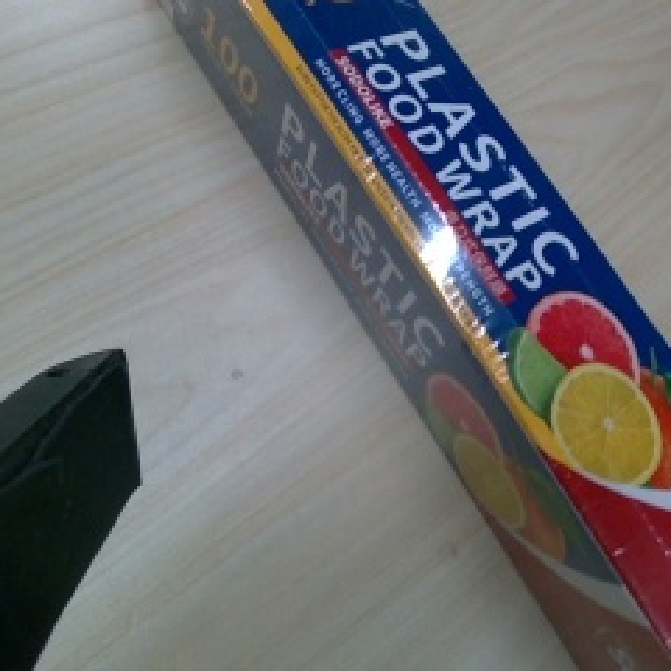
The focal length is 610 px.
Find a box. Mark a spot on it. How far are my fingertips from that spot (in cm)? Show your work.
Where the fingertips would meet: pixel (398, 376), depth ≈ 11.4 cm
Box: pixel (518, 339), depth ≈ 15.1 cm
Forward = object depth - fingertip depth = 15.1 - 11.4 = 3.7 cm
Right of the fingertips ≈ 3.3 cm
Down from the fingertips ≈ -0.7 cm
Total distance = √(forward² + right² + down²) = √(3.7² + 3.3² + (-0.7)²) = 5.0 cm
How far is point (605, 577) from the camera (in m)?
0.147
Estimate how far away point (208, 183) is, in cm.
20.7
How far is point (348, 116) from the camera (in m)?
0.164
